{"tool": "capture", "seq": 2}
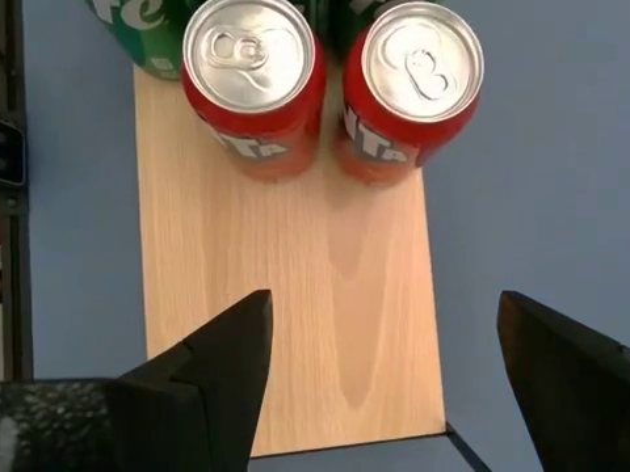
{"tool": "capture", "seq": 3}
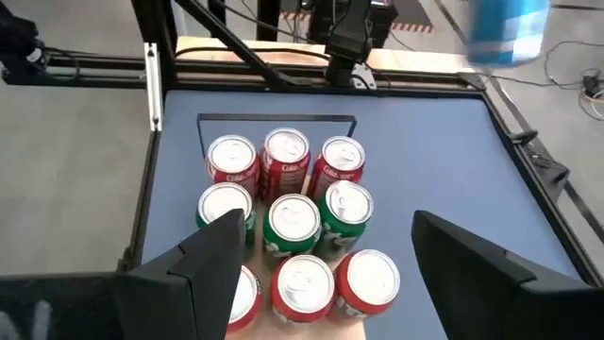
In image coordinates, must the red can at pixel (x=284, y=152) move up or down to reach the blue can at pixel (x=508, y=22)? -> up
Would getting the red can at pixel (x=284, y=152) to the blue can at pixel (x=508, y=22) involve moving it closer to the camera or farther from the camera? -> closer
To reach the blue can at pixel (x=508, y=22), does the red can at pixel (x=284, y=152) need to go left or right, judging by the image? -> right
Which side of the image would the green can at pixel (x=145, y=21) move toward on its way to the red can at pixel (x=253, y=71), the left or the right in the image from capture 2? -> right
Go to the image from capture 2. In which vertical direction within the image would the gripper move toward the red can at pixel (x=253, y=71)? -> up
